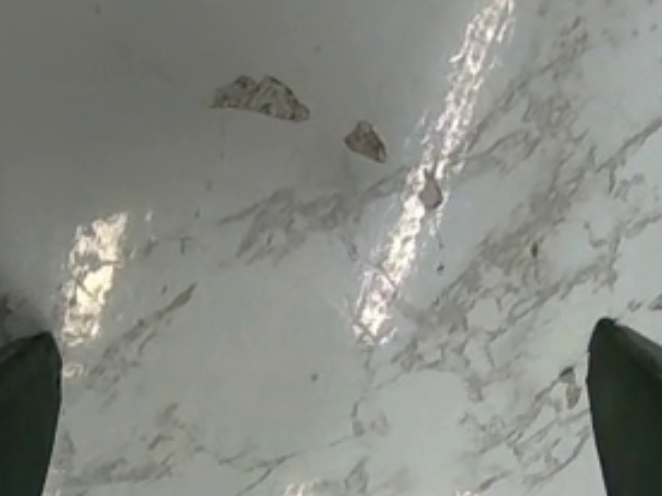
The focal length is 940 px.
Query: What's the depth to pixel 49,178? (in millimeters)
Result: 138 mm
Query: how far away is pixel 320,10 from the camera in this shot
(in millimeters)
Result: 143 mm
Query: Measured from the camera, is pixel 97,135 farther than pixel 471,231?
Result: no
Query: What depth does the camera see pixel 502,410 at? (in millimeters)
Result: 207 mm
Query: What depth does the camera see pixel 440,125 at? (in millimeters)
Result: 162 mm
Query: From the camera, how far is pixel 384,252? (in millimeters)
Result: 171 mm
